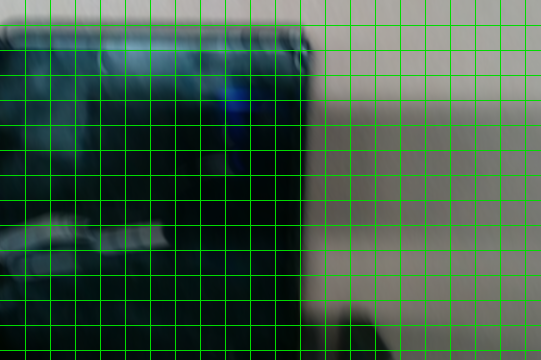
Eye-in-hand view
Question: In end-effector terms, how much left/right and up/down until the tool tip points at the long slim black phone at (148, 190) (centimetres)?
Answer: 0.3 centimetres to the left and 4.7 centimetres up.

